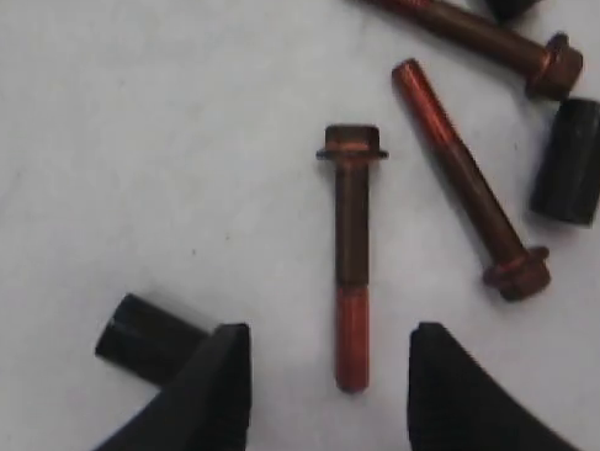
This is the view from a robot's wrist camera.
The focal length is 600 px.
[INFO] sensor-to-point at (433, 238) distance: 183 millimeters.
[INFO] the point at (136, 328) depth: 162 millimeters.
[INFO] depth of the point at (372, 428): 185 millimeters.
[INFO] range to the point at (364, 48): 178 millimeters.
